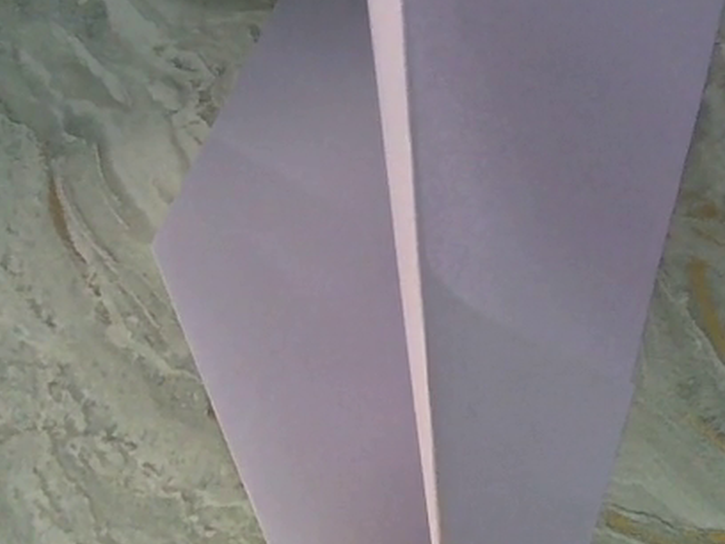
Estimate the real-world distance between the surface at (x=125, y=370) and the surface at (x=96, y=200).
=> approximately 4.0 cm
Camera distance of the paper at (x=470, y=168)?
=> approximately 13.8 cm
Which is the far one, the surface at (x=125, y=370) or the surface at (x=695, y=477)?
=> the surface at (x=125, y=370)
